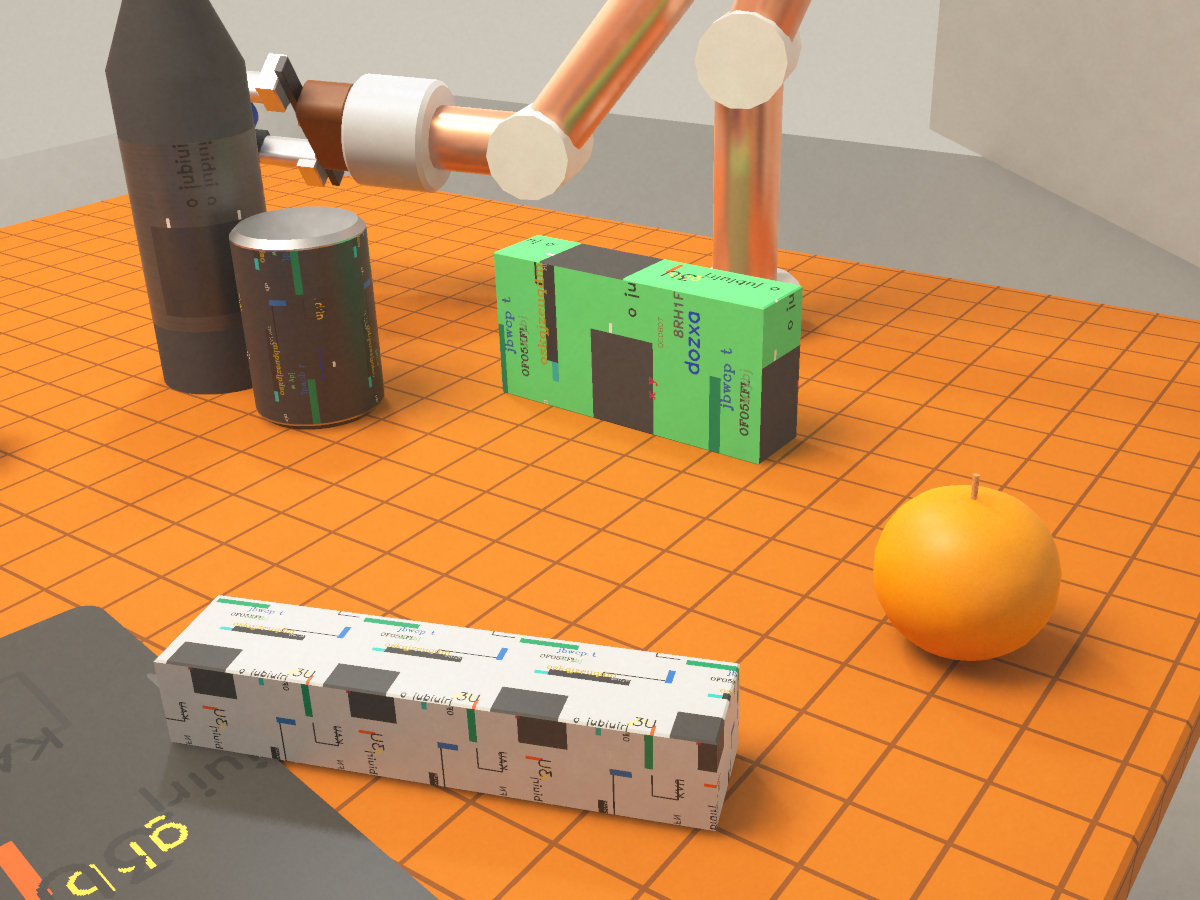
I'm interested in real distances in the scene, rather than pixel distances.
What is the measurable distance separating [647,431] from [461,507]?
0.124 m

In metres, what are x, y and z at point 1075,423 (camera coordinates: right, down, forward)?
(0.260, -0.015, 0.702)

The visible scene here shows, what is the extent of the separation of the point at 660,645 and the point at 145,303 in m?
0.566

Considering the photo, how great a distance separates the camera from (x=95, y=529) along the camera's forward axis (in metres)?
0.625

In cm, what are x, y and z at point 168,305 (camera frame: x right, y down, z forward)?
(-25.2, -8.5, 75.1)

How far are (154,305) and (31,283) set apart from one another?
0.276m

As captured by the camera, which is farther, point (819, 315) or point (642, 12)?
point (819, 315)

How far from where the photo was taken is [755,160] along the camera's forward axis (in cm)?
77.6

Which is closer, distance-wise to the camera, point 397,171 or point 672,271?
point 672,271

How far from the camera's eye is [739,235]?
797 millimetres

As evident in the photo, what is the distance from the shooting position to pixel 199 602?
0.563m

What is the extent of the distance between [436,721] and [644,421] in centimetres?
30.0

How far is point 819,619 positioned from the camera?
53.8cm

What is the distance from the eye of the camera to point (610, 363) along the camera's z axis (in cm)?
70.2

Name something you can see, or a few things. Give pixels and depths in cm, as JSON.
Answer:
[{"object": "box", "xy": [651, 344], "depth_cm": 68.0}]

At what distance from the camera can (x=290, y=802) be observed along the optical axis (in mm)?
442

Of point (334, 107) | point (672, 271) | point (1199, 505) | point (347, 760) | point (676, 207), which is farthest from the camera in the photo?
point (676, 207)

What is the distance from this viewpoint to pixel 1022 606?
1.558ft
